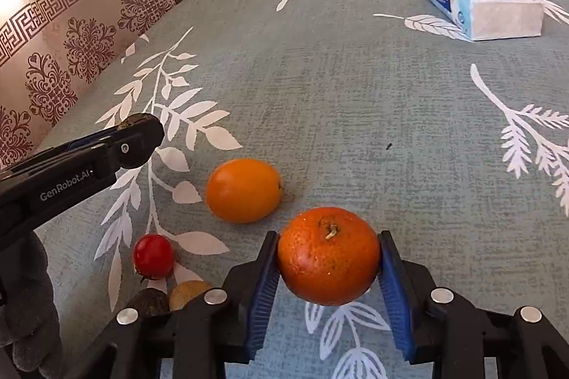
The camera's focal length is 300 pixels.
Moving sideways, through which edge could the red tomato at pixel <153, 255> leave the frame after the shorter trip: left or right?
left
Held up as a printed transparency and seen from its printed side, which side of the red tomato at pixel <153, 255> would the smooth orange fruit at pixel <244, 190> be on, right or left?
right
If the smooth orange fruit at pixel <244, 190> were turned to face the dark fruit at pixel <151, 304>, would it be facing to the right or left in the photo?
left
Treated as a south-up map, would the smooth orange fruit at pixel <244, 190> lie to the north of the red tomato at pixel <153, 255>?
no
